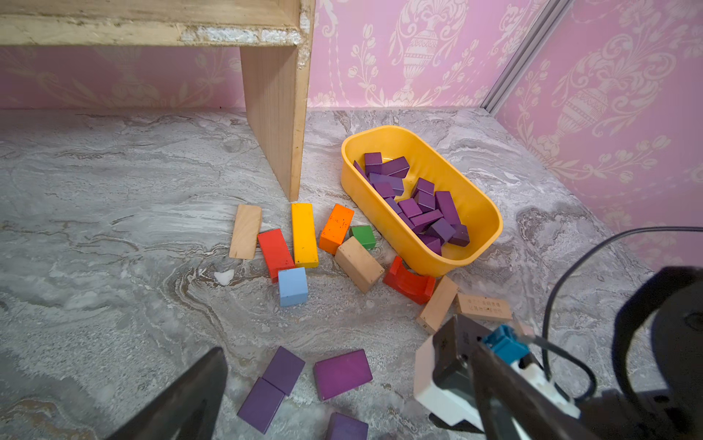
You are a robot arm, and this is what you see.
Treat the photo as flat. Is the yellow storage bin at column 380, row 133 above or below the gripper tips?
above
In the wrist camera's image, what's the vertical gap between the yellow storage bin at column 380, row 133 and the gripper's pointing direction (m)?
0.013 up
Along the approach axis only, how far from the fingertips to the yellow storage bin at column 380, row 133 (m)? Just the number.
0.382
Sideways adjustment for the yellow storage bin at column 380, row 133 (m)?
0.056 right
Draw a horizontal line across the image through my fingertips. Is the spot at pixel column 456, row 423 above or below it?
below
